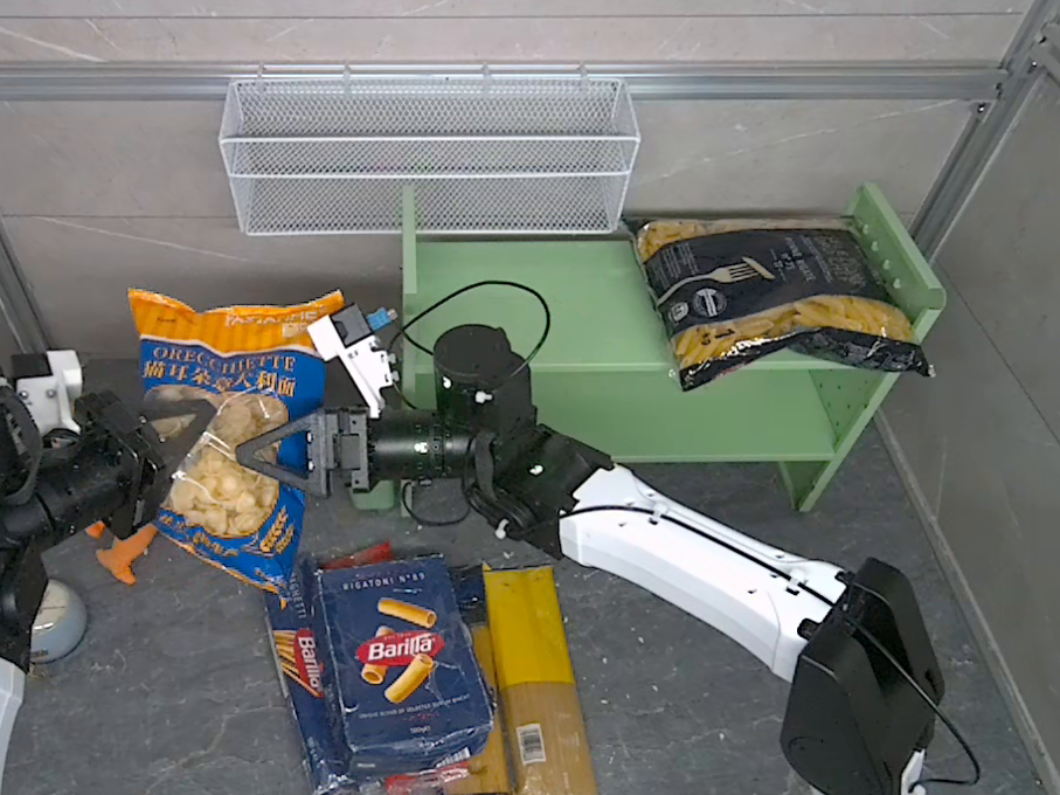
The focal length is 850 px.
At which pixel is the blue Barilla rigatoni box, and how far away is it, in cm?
(409, 672), 83.6 cm
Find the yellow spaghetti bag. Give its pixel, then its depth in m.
(551, 774), 0.833 m
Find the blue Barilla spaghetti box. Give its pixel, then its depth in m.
(353, 606), 0.876 m
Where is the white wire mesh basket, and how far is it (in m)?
(313, 135), 0.935 m
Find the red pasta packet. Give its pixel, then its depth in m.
(400, 788), 0.834 m
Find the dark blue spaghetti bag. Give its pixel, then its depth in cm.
(487, 789), 82.3 cm
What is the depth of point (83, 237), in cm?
111.1
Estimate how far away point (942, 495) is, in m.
1.109
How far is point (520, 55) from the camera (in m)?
0.924
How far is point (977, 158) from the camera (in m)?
0.989
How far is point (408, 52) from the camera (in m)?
0.920
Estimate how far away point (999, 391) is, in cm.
98.8
